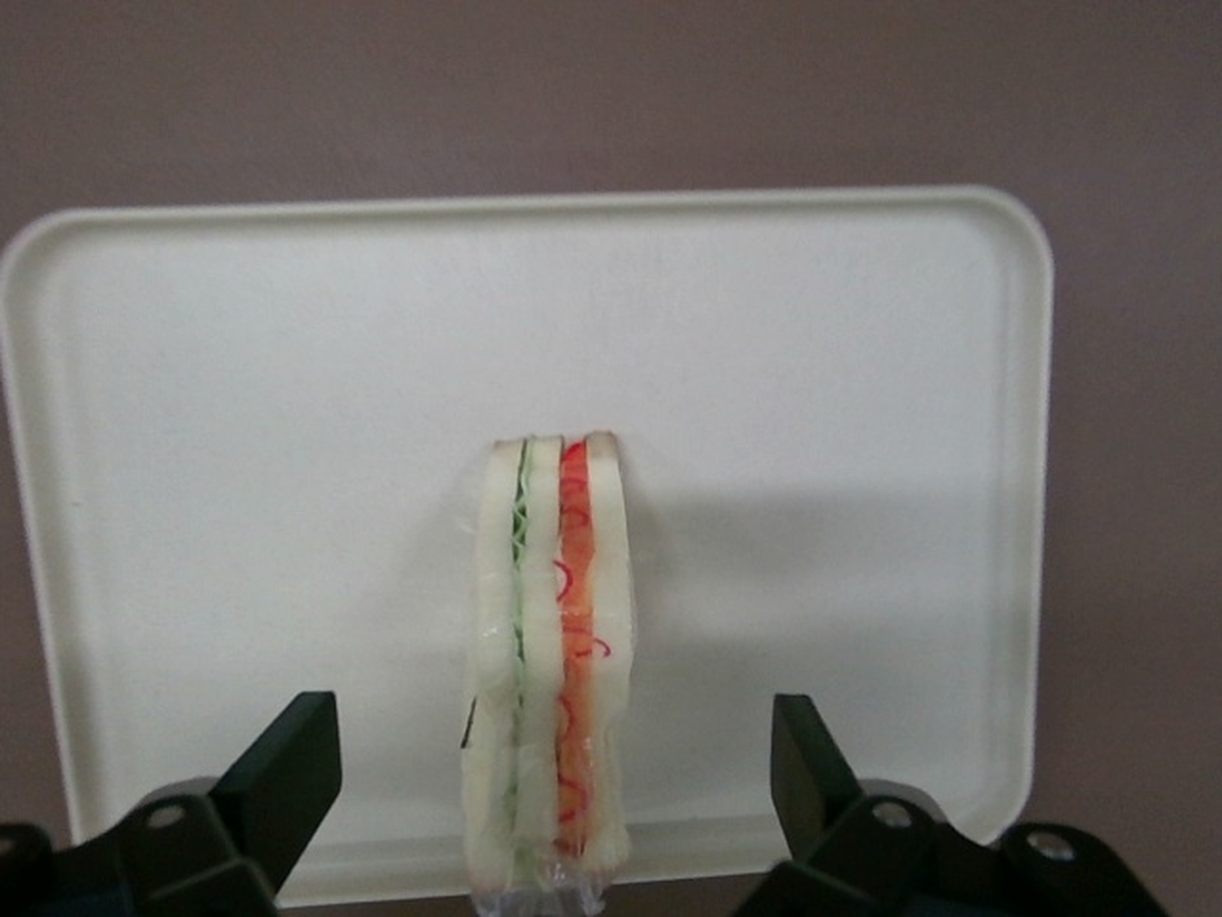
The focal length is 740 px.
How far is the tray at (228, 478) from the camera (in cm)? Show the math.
Real size: about 38.6 cm
Opposite edges: (33, 563), (1041, 532)
Size in the image = sqrt((1041 - 33)^2 + (563 - 532)^2) = 1008 px
Distance from the camera = focal length * real size / size in the image = 740 * 38.6 / 1008 = 28.3 cm
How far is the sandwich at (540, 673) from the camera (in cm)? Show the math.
Real size: about 4.9 cm
Opposite edges: (468, 672), (629, 676)
Size in the image = sqrt((629 - 468)^2 + (676 - 672)^2) = 161 px
Distance from the camera = focal length * real size / size in the image = 740 * 4.9 / 161 = 22.5 cm
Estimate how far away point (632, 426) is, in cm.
27.9
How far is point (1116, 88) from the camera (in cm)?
27.4
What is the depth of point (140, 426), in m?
0.27
